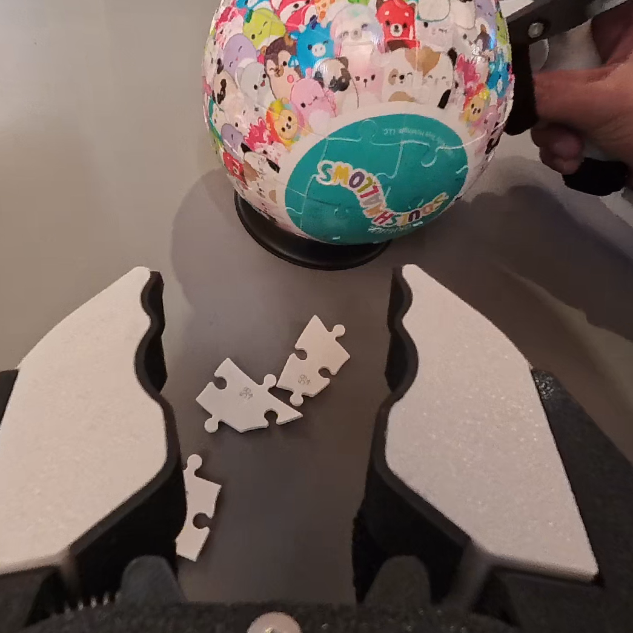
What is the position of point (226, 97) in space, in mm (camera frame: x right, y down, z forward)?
(-34, -81, 177)

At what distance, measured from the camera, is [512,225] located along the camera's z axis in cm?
29.7

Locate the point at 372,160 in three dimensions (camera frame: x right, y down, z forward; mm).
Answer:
(19, -55, 173)

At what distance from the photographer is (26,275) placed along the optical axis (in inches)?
8.29

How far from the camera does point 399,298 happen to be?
0.12 m

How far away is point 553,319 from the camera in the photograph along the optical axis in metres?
0.27

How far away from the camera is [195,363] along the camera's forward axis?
8.20 inches

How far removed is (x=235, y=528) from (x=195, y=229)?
0.14 meters

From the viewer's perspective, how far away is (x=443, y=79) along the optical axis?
0.16 m

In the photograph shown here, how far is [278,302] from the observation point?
23.4 cm

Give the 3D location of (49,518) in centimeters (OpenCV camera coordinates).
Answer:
(-3.6, 2.7, 6.3)

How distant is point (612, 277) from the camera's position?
29.3 centimetres

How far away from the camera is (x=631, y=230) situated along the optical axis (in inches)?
12.53
